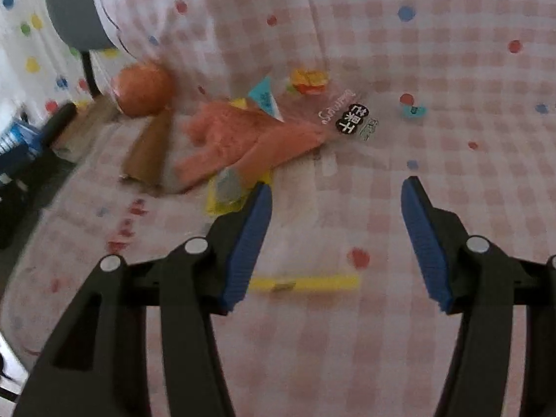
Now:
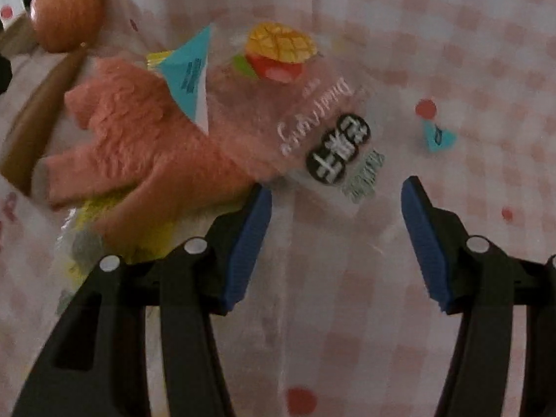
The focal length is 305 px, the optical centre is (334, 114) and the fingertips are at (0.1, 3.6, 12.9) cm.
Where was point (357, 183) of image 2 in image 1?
[365, 132]
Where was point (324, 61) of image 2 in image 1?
[336, 82]
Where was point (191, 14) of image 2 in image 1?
[249, 72]
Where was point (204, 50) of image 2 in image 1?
[268, 88]
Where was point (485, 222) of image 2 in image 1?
[458, 153]
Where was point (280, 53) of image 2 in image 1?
[311, 82]
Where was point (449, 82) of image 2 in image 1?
[415, 77]
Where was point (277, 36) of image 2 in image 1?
[307, 74]
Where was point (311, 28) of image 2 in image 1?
[324, 67]
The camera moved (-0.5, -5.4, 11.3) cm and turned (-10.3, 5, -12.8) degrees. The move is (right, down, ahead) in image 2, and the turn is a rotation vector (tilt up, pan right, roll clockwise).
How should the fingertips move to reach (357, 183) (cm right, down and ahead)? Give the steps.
In image 1: (365, 132)
Lens distortion: small
Without the rotation = (365, 132) rotated by (10.3, -5, 12.8) degrees = (340, 81)
Parallax in y = 81 − 183 = -102 px
Pixels from centre = 81 − 114 = -33 px
Depth = (focal length × move down − pixels from centre × move ahead) ÷ parallax = (305 × (-5.4) − (-33) × 11.3) ÷ (-102) = (-1647 − (-372.9)) ÷ (-102) = -1274.1 ÷ (-102) = 12.5 cm
Right of the camera = (x − centre x) × depth ÷ focal length = (357 − 334) × 12.5 ÷ 305 = 0.9 cm
Down from the camera = (y − centre y) × depth ÷ focal length = (183 − 114) × 12.5 ÷ 305 = 2.8 cm
Offset = (right, down, depth) − fingertips = (0.9, 2.8, 12.5) − (0.1, 3.6, 12.9) = (0.8, -0.8, -0.4) cm
Would the fingertips close on that exact spot? yes
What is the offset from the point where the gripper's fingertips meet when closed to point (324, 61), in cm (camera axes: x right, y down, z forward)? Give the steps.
In image 1: (336, 82)
Lens distortion: small
Without the rotation = (336, 82) rotated by (10.3, -5, 12.8) degrees = (323, 23)
Parallax in y = 23 − 61 = -38 px
Pixels from centre = 23 − 114 = -91 px
Depth = (focal length × move down − pixels from centre × move ahead) ÷ parallax = (305 × (-5.4) − (-91) × 11.3) ÷ (-38) = (-1647 − (-1028.3)) ÷ (-38) = -618.7 ÷ (-38) = 16.3 cm
Right of the camera = (x − centre x) × depth ÷ focal length = (324 − 334) × 16.3 ÷ 305 = -0.5 cm
Down from the camera = (y − centre y) × depth ÷ focal length = (61 − 114) × 16.3 ÷ 305 = -2.8 cm
Offset = (right, down, depth) − fingertips = (-0.5, -2.8, 16.3) − (0.1, 3.6, 12.9) = (-0.6, -6.4, 3.4) cm
Would the fingertips close on that exact spot? no
